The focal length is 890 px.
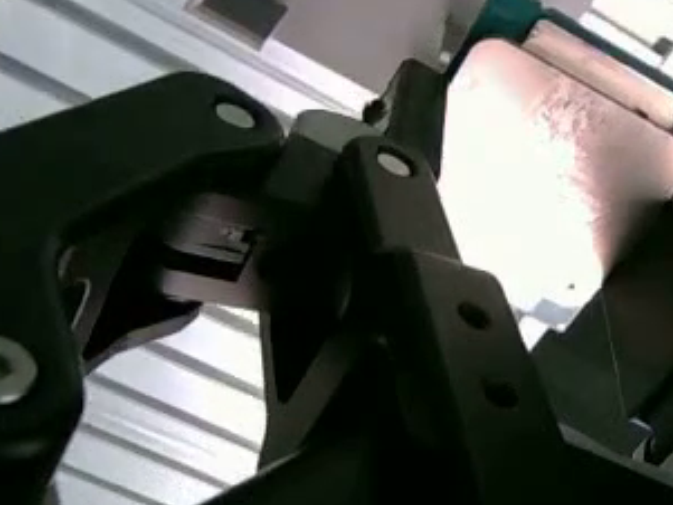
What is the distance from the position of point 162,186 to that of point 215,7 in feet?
0.880

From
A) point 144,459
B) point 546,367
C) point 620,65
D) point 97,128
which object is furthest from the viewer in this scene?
point 546,367

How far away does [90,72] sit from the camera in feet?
1.377

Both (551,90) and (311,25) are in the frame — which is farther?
(311,25)

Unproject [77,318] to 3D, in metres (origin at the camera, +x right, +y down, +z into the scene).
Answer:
(-0.026, 0.007, 0.097)

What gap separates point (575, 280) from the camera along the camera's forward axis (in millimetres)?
157

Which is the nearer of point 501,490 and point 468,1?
point 501,490

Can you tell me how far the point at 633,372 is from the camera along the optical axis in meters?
0.137

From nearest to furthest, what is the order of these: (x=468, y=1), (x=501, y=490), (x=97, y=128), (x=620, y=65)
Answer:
(x=501, y=490) → (x=97, y=128) → (x=620, y=65) → (x=468, y=1)

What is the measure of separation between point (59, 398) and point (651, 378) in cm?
9.2

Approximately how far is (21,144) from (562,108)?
0.082m

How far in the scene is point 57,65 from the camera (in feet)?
1.383

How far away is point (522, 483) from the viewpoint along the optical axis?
7.1 centimetres

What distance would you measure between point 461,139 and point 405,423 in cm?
7.4

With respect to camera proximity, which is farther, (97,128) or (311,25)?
(311,25)

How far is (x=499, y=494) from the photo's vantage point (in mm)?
69

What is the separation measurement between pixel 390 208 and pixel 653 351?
0.187 ft

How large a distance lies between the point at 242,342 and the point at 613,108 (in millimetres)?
374

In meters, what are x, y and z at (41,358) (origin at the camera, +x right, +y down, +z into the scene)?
(-0.022, 0.008, 0.073)

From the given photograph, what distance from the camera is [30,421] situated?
68 mm

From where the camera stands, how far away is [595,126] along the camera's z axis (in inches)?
5.51

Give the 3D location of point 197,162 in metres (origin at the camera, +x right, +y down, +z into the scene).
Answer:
(-0.015, -0.010, 0.102)

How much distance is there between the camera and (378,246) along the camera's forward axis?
97 mm
